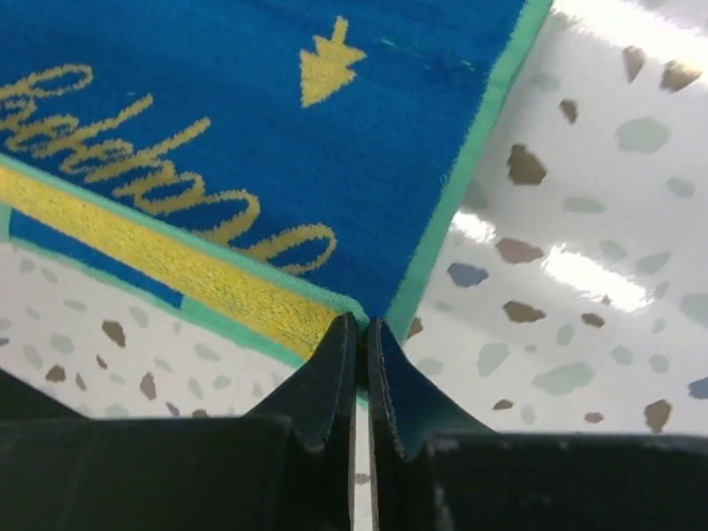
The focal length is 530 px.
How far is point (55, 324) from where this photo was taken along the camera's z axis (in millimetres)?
344

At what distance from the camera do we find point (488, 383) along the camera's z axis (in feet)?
0.880

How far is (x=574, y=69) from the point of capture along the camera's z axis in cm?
20.7

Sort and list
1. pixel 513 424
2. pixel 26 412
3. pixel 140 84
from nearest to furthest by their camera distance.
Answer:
pixel 140 84 < pixel 513 424 < pixel 26 412

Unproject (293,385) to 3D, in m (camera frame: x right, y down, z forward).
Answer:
(-0.011, 0.021, 0.095)

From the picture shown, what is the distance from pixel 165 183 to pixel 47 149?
0.053 meters

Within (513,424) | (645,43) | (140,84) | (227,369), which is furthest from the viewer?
(227,369)

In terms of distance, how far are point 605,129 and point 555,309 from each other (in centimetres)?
8.3

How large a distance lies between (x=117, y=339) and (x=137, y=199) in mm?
141

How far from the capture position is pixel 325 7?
21.4 cm

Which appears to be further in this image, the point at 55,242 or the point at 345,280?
the point at 55,242

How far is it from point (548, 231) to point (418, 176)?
66mm

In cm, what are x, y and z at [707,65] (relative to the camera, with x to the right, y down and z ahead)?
(13.3, -7.5, 19.3)

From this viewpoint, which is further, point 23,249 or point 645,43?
point 23,249

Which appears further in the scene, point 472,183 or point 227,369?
point 227,369

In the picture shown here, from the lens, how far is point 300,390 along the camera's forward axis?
92mm

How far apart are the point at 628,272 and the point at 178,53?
0.718 feet

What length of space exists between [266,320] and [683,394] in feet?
0.671

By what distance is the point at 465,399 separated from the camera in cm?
27.5

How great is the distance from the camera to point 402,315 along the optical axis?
23.1 cm

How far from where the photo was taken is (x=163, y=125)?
23.4 centimetres

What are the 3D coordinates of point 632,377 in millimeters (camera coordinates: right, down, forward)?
(132, 53, 245)

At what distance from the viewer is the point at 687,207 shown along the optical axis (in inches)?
8.36
